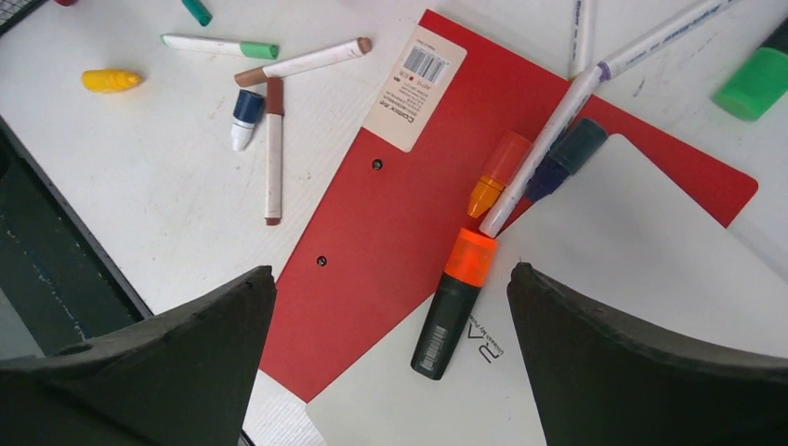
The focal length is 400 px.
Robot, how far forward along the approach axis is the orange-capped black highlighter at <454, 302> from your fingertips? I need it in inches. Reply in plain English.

Counting only the direction the gripper points, the orange-capped black highlighter at <454, 302> is ahead of the jaw tips by 1.9 inches.

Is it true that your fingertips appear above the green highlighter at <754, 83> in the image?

No.

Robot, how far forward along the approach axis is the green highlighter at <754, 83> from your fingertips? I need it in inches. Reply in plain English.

Counting only the direction the gripper points, the green highlighter at <754, 83> is ahead of the jaw tips by 4.8 inches.

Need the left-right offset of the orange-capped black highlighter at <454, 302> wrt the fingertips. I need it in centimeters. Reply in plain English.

Seen from the wrist camera, the orange-capped black highlighter at <454, 302> is offset from the fingertips by 4.1 centimeters right.

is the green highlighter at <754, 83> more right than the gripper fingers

Yes.

